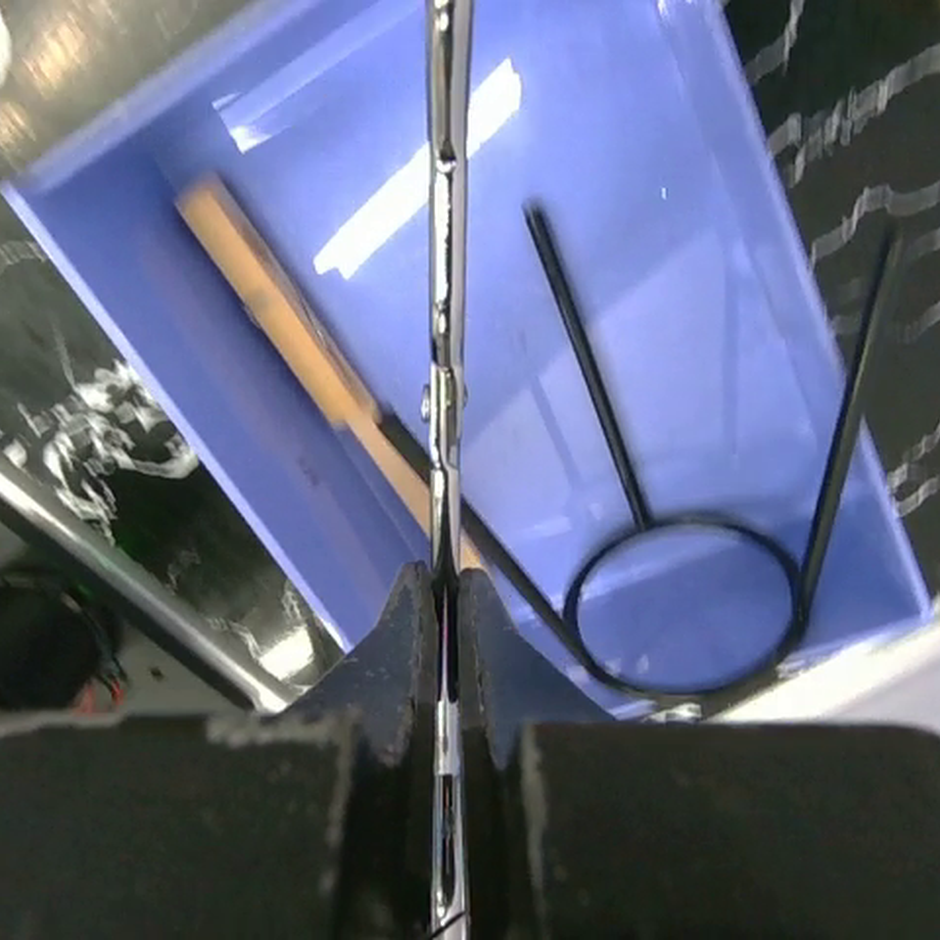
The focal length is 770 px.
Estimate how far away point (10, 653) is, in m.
0.30
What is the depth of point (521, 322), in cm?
26.4
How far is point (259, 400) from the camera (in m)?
0.25
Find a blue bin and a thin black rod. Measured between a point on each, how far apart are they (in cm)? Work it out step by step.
Blue bin: at (611, 108), depth ≈ 23.1 cm
Thin black rod: at (886, 279), depth ≈ 25.0 cm
Gap in the image plane ≈ 10.5 cm
Depth gap = 25.0 - 23.1 = 1.9 cm
Straight-line distance = √(gap in the image plane² + depth gap²) = √(10.5² + 1.9²) = 10.7 cm
